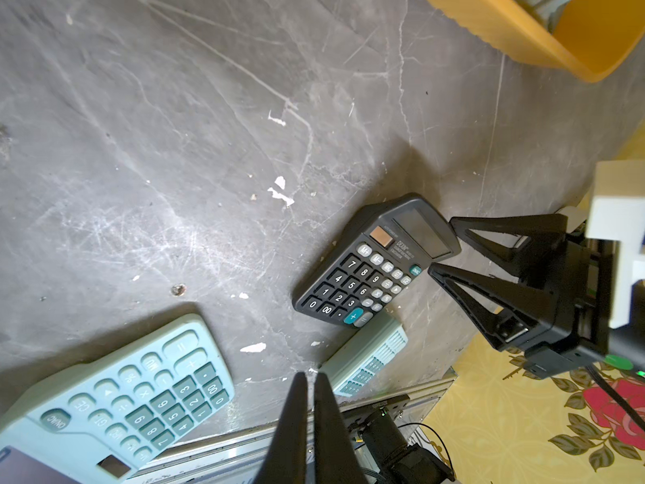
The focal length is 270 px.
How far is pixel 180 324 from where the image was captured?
19.1cm

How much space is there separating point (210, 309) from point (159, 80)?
15.3 cm

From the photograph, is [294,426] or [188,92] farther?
[188,92]

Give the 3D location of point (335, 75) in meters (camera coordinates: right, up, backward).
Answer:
(0.008, 0.101, -0.173)

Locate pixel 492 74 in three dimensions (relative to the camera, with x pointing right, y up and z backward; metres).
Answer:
(0.151, 0.141, -0.248)

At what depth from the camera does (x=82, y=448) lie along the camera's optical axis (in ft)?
0.591

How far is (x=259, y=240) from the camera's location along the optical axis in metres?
0.205

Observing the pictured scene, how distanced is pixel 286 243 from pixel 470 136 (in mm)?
208

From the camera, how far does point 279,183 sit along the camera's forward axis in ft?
0.624

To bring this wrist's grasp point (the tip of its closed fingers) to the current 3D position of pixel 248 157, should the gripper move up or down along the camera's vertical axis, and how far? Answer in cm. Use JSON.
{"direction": "up", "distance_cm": 9.9}

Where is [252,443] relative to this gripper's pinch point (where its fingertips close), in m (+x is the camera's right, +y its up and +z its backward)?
(-0.086, -0.196, -0.254)

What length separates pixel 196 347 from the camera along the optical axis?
207mm

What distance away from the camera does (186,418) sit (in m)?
0.233

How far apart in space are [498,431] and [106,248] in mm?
817

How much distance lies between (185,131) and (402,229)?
183mm

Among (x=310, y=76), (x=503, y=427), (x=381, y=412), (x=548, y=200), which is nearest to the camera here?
(x=310, y=76)

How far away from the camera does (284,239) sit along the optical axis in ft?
0.714

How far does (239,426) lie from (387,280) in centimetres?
23.7

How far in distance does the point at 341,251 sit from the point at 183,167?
134mm

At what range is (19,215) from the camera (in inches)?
4.88

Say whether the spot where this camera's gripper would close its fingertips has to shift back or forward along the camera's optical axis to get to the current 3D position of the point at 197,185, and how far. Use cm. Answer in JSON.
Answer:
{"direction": "forward", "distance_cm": 6.5}

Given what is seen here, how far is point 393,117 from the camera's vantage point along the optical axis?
214mm

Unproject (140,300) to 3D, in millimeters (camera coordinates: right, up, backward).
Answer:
(-126, -38, -179)

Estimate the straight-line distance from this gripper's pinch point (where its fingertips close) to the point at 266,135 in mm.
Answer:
136

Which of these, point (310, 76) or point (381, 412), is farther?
point (381, 412)

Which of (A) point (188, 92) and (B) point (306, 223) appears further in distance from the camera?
(B) point (306, 223)

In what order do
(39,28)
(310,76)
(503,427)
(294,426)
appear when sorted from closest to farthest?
(294,426) → (39,28) → (310,76) → (503,427)
